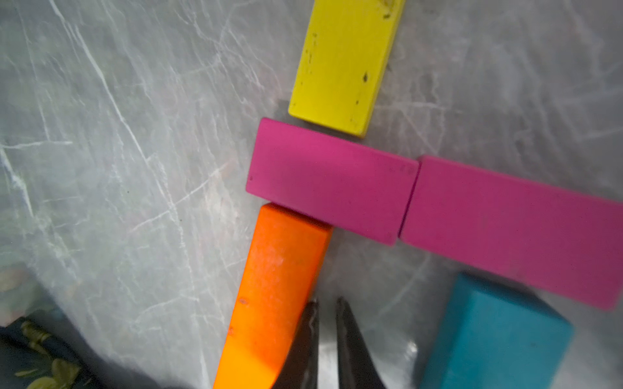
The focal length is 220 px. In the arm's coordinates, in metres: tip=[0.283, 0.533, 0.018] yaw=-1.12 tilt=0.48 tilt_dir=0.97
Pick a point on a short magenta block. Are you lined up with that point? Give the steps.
Short magenta block: at (330, 182)
Where the gripper would land: (321, 311)
Error right in the image ~ 0.007 m
Error up in the image ~ 0.053 m
Image right, in the arm's axes = (cos(yaw), sin(yaw)) = (cos(-1.12), sin(-1.12)) = (0.436, -0.900)
Image up, in the arm's axes = (-sin(yaw), cos(yaw)) = (0.900, 0.436)
Move = error right * image right + error up * image up = 0.007 * (0.436, -0.900) + 0.053 * (0.900, 0.436) = (0.051, 0.017) m
Goal = tip + move = (0.283, 0.533) + (0.051, 0.017) = (0.334, 0.550) m
Distance to move = sqrt(0.051**2 + 0.017**2) = 0.054 m
Lined up (within 0.02 m)? 0.054 >= 0.02, so no
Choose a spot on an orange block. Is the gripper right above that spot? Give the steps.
Orange block: at (276, 295)
Where the gripper would land: (321, 311)
Error right in the image ~ -0.014 m
Error up in the image ~ 0.011 m
Image right, in the arm's axes = (cos(yaw), sin(yaw)) = (cos(-1.12), sin(-1.12)) = (0.436, -0.900)
Image up, in the arm's axes = (-sin(yaw), cos(yaw)) = (0.900, 0.436)
Move = error right * image right + error up * image up = -0.014 * (0.436, -0.900) + 0.011 * (0.900, 0.436) = (0.004, 0.017) m
Goal = tip + move = (0.283, 0.533) + (0.004, 0.017) = (0.287, 0.550) m
Distance to move = sqrt(0.004**2 + 0.017**2) = 0.017 m
Lined up (within 0.02 m)? 0.017 < 0.02, so yes
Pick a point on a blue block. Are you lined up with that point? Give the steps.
Blue block: at (495, 336)
Where the gripper would land: (321, 311)
Error right in the image ~ 0.061 m
Error up in the image ~ 0.008 m, ignoring height (the point only appears below the landing spot because of the viewpoint)
Image right, in the arm's axes = (cos(yaw), sin(yaw)) = (cos(-1.12), sin(-1.12)) = (0.436, -0.900)
Image up, in the arm's axes = (-sin(yaw), cos(yaw)) = (0.900, 0.436)
Move = error right * image right + error up * image up = 0.061 * (0.436, -0.900) + 0.008 * (0.900, 0.436) = (0.034, -0.051) m
Goal = tip + move = (0.283, 0.533) + (0.034, -0.051) = (0.317, 0.482) m
Distance to move = sqrt(0.034**2 + (-0.051)**2) = 0.061 m
Lined up (within 0.02 m)? 0.061 >= 0.02, so no
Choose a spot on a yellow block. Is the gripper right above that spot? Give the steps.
Yellow block: at (344, 64)
Where the gripper would land: (321, 311)
Error right in the image ~ 0.012 m
Error up in the image ~ 0.091 m
Image right, in the arm's axes = (cos(yaw), sin(yaw)) = (cos(-1.12), sin(-1.12)) = (0.436, -0.900)
Image up, in the arm's axes = (-sin(yaw), cos(yaw)) = (0.900, 0.436)
Move = error right * image right + error up * image up = 0.012 * (0.436, -0.900) + 0.091 * (0.900, 0.436) = (0.087, 0.029) m
Goal = tip + move = (0.283, 0.533) + (0.087, 0.029) = (0.370, 0.562) m
Distance to move = sqrt(0.087**2 + 0.029**2) = 0.092 m
Lined up (within 0.02 m)? 0.092 >= 0.02, so no
